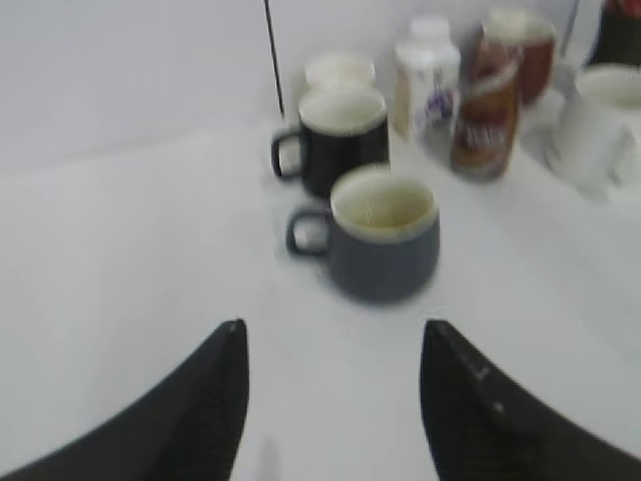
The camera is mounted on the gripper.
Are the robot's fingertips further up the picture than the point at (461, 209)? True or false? False.
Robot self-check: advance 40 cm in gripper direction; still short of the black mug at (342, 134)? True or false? False
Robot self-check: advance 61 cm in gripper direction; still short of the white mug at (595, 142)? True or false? False
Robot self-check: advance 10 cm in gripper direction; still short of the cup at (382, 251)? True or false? True
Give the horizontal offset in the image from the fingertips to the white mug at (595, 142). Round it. Approximately 24 cm right.
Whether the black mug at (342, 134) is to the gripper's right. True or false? True
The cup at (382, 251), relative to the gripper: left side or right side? Pretty sure it's right.
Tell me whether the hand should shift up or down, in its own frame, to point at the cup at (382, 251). Move down.
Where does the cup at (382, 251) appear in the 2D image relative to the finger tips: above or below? In the 2D image, the cup at (382, 251) is above the finger tips.
